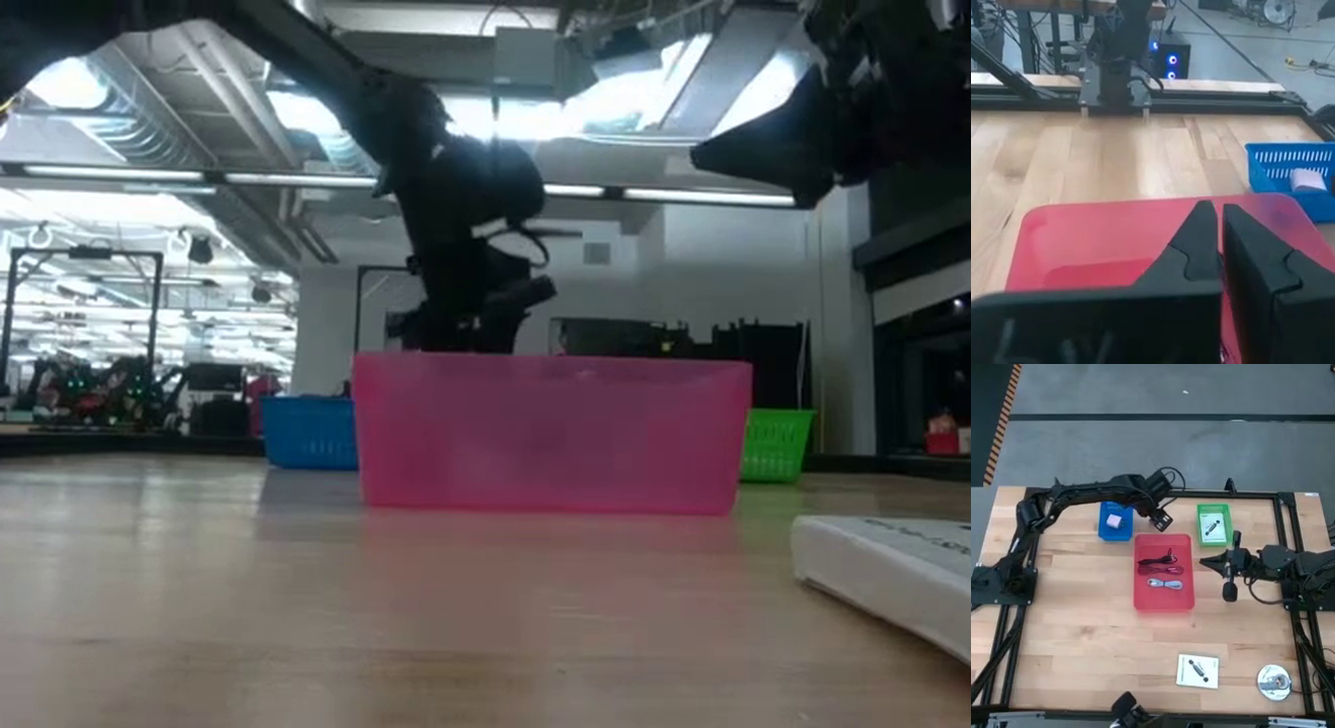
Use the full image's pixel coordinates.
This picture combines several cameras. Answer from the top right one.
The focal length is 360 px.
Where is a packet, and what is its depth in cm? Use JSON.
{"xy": [1307, 181], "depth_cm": 46.6}
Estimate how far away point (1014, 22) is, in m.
1.791
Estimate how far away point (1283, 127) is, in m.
0.674
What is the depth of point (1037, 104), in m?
0.615
